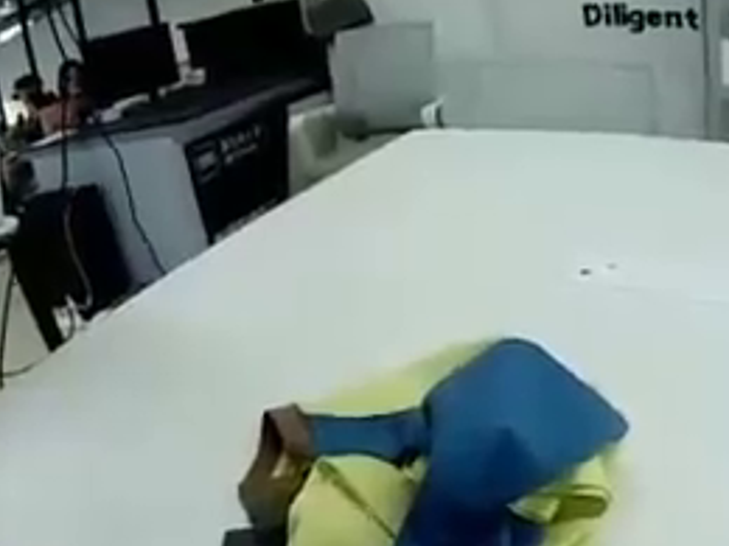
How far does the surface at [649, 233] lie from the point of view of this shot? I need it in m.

0.622 metres

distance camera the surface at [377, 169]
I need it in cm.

100.7 centimetres

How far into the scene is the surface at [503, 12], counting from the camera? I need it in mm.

2509 millimetres

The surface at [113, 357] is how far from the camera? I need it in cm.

55.4 centimetres

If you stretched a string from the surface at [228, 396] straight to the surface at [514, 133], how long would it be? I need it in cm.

86.7 centimetres

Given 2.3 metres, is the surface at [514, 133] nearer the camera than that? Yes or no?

yes

